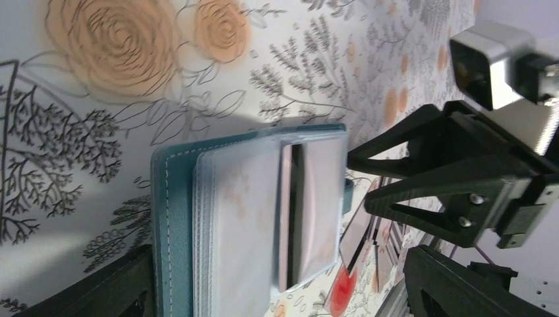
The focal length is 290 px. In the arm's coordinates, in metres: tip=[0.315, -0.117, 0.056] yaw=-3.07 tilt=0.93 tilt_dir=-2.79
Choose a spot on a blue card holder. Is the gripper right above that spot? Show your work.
Blue card holder: pixel (175, 158)
Going straight down, the gripper lands at: (227, 235)
Offset right in the picture ~ -0.021 m
Offset up in the picture ~ 0.035 m
Picture right, in the arm's axes = (cos(yaw), sin(yaw)) = (cos(-3.07), sin(-3.07)) = (-0.997, -0.072)
Picture up, in the arm's axes = (-sin(yaw), cos(yaw)) = (0.072, -0.997)
Move = offset right * picture right + offset up * picture up = -0.021 * (-0.997, -0.072) + 0.035 * (0.072, -0.997) = (0.023, -0.033) m
New position = tip + move = (0.315, -0.117) + (0.023, -0.033) = (0.338, -0.150) m
Distance to move = sqrt(0.023**2 + (-0.033)**2) = 0.040 m
Lined up (within 0.02 m)? 0.040 >= 0.02, so no
